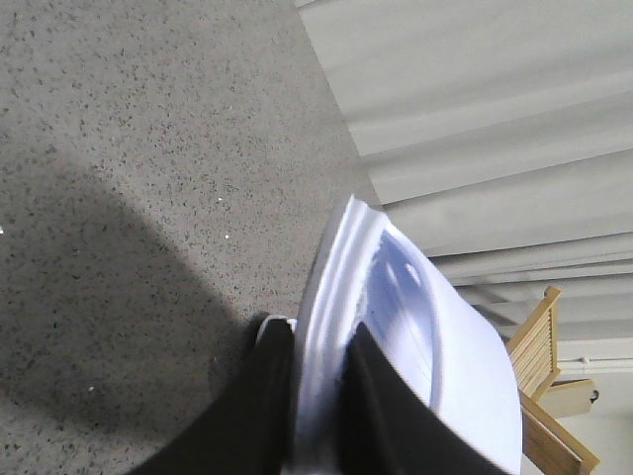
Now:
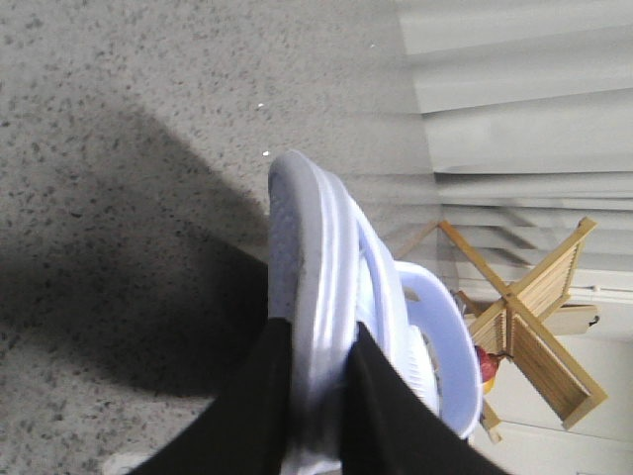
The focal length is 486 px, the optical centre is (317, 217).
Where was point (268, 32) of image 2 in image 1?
[223, 145]
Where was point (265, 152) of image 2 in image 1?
[226, 236]
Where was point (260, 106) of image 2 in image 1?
[220, 200]
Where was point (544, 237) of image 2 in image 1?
[522, 311]
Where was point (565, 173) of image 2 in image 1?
[523, 247]
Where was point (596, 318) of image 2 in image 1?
[596, 393]
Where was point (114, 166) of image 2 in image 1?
[102, 244]
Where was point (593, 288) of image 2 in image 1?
[582, 360]
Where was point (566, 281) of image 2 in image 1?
[551, 355]
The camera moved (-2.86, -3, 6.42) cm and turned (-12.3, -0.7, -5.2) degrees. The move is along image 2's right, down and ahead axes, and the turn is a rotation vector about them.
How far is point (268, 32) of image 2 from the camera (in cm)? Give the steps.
Match in image 1: (223, 145)
Lens distortion: small
Without the rotation = (223, 145) rotated by (12.3, 0.7, 5.2) degrees = (236, 25)
Shift in x = 236 - 268 = -32 px
Pixels from centre = 236 - 317 = -81 px
Depth = (focal length × move right - pixels from centre × move ahead) / shift = (486 × (-2.86) - (-81) × 6.42) / (-32) = (-1389.96 - (-520.02)) / (-32) = -869.94 / (-32) = 27.2 cm
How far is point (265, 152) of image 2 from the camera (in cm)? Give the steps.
Match in image 1: (226, 236)
Lens distortion: small
Without the rotation = (226, 236) rotated by (12.3, 0.7, 5.2) degrees = (234, 123)
Shift in x = 234 - 265 = -31 px
Pixels from centre = 234 - 317 = -83 px
Depth = (focal length × move right - pixels from centre × move ahead) / shift = (486 × (-2.86) - (-83) × 6.42) / (-31) = (-1389.96 - (-532.86)) / (-31) = -857.1 / (-31) = 27.6 cm
